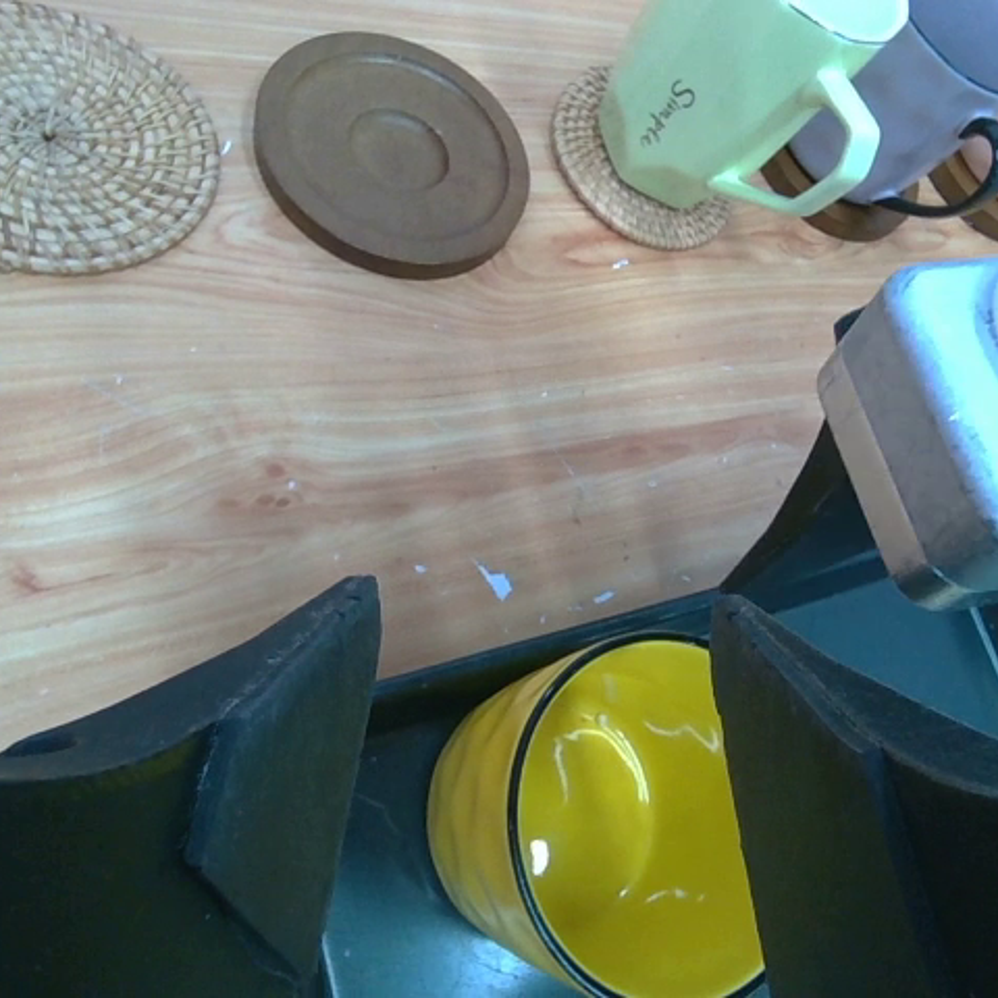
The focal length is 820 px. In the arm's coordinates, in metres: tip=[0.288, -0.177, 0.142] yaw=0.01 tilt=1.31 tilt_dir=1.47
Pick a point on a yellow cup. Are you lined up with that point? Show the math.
Yellow cup: pixel (583, 822)
Where the gripper would land, going straight down: (408, 700)
Gap right in the image: about 0.065 m
Gap up in the image: about -0.031 m
Image right, in the arm's axes = (cos(yaw), sin(yaw)) = (cos(0.01), sin(0.01)) = (1.000, 0.010)
Image up, in the arm's axes = (-sin(yaw), cos(yaw)) = (-0.010, 1.000)
Move = gap right * image right + gap up * image up = 0.065 * (1.000, 0.010) + (-0.031) * (-0.010, 1.000) = (0.065, -0.030) m
Goal = tip + move = (0.288, -0.177) + (0.065, -0.030) = (0.353, -0.207) m
Length of the move = sqrt(0.065^2 + (-0.030)^2) = 0.072 m
Lined up (within 0.02 m)? 0.072 >= 0.02, so no
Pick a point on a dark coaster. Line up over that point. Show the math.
Dark coaster: pixel (389, 154)
Where the gripper would land, going straight down: (408, 700)
Gap right in the image: about -0.027 m
Gap up in the image: about 0.213 m
Image right, in the arm's axes = (cos(yaw), sin(yaw)) = (cos(0.01), sin(0.01)) = (1.000, 0.010)
Image up, in the arm's axes = (-sin(yaw), cos(yaw)) = (-0.010, 1.000)
Move = gap right * image right + gap up * image up = -0.027 * (1.000, 0.010) + 0.213 * (-0.010, 1.000) = (-0.029, 0.213) m
Goal = tip + move = (0.288, -0.177) + (-0.029, 0.213) = (0.259, 0.036) m
Length of the move = sqrt((-0.029)^2 + 0.213^2) = 0.215 m
Already lined up (within 0.02 m)? 0.215 >= 0.02, so no
